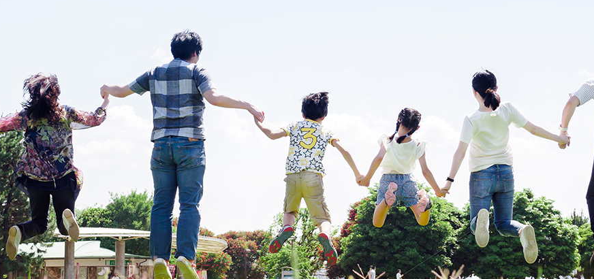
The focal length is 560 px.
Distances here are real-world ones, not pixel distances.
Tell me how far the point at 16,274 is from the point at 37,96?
1176 inches

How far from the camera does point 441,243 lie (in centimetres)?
4290

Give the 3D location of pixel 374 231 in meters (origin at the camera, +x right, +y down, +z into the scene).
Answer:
(5.88, 6.96, 42.45)

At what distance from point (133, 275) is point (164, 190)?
2.56 meters

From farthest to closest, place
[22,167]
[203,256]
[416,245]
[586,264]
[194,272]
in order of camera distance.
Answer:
[203,256], [586,264], [416,245], [22,167], [194,272]

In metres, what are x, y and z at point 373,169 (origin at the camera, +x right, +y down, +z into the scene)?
(1.12, 0.43, 8.16)

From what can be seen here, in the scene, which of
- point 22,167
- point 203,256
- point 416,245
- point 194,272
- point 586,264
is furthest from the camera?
point 203,256

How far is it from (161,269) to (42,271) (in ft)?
127

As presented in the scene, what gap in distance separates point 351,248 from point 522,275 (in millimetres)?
12829

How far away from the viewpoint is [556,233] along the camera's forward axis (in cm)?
4379

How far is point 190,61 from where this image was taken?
6.39 m

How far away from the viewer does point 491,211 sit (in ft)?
138

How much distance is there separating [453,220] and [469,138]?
137 ft

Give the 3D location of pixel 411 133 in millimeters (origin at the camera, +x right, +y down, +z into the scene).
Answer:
(1696, -96, 8293)

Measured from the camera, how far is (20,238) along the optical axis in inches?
269

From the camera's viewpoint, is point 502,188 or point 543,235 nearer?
point 502,188

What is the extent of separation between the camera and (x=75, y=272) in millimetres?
43306

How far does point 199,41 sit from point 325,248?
325 centimetres

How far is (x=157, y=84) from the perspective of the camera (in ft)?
20.5

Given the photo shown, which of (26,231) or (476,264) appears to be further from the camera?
(476,264)

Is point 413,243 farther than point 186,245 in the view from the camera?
Yes

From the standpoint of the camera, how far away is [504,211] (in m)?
7.14

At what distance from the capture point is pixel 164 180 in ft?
19.6
